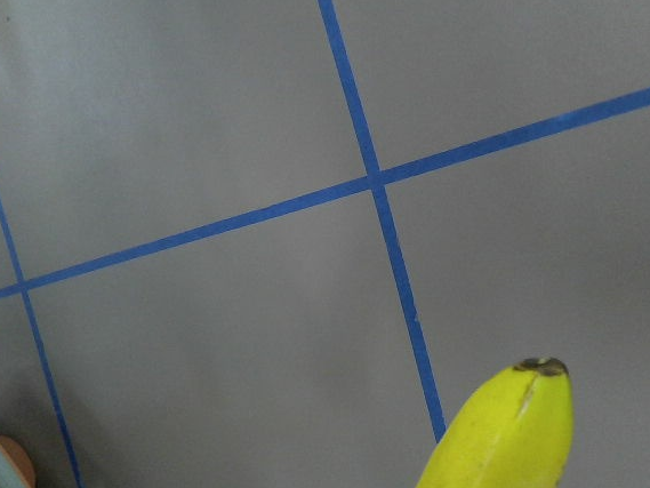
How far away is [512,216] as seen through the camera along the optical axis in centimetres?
34.6

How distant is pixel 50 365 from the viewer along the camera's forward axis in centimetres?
54.2

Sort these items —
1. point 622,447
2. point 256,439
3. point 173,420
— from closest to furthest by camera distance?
point 622,447, point 256,439, point 173,420

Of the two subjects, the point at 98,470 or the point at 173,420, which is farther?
the point at 98,470

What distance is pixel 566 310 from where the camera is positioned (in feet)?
1.118

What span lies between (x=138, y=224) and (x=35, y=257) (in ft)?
0.471

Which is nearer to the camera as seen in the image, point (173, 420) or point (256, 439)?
point (256, 439)

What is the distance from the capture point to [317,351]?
416 millimetres

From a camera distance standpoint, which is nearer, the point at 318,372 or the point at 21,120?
the point at 318,372

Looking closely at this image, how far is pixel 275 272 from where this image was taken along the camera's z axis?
421mm

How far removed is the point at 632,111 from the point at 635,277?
0.324ft

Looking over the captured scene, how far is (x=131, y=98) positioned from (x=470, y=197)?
29.8 cm

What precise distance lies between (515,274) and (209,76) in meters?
0.277

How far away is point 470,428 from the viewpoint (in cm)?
18.2

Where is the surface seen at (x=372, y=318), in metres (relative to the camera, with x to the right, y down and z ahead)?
(0.036, 0.056, 0.394)

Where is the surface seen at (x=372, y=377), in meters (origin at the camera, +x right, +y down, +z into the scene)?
(0.036, 0.102, 0.400)

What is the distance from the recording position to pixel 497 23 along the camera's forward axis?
335 millimetres

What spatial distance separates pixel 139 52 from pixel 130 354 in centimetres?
27.4

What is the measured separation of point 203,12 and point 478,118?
0.230m

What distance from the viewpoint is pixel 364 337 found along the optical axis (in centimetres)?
39.8

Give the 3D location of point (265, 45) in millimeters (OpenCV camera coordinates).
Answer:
(-45, -150, 399)

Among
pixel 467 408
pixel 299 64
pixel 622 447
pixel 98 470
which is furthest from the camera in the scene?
pixel 98 470

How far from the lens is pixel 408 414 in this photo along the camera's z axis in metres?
0.393
